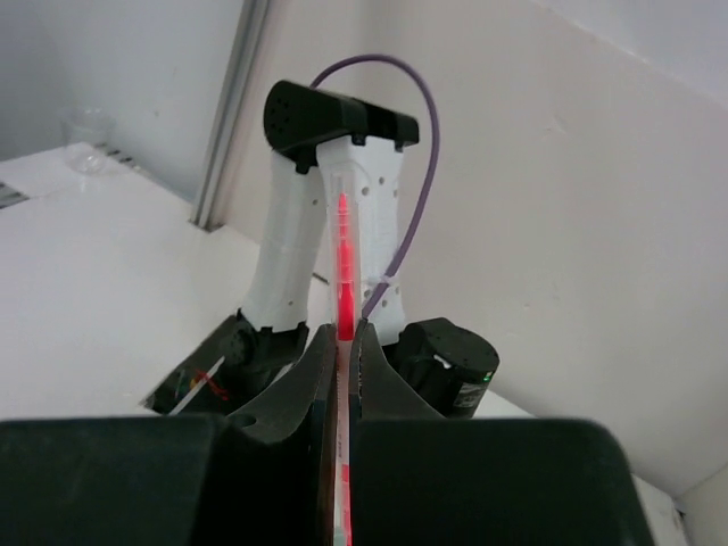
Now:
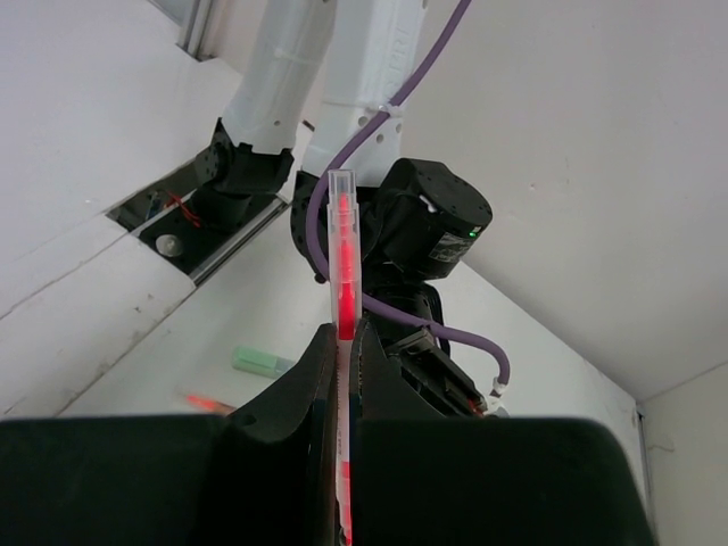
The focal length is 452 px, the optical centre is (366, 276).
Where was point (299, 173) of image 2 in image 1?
hidden
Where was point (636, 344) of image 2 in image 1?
[657, 439]
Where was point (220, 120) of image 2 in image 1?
[239, 310]
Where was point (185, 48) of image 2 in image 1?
[197, 223]
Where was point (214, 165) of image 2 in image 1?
[240, 351]
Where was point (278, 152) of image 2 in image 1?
[294, 327]
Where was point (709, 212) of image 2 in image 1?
[692, 312]
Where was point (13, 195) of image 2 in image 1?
[61, 402]
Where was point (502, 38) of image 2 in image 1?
[475, 189]
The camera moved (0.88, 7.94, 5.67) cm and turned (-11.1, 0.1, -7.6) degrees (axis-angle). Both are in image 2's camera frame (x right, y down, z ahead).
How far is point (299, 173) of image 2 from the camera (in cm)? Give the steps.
Same point in image 1: hidden, so can't triangulate
Depth ≈ 34.6 cm
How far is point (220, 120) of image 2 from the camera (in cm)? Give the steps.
Same point in image 1: (239, 310)
Lens distortion: small
With the camera's turn undone = (239, 310) rotated by (11.1, -0.1, 7.6) degrees = (240, 205)
Shift in y = 205 − 120 = 85 px
Pixels from centre = 205 − 276 = -71 px
Depth = (focal length × move down − pixels from centre × move ahead) / shift = (452 × 7.94 − (-71) × 5.67) / 85 = (3588.88 − (-402.57)) / 85 = 3991.45 / 85 = 47.0 cm
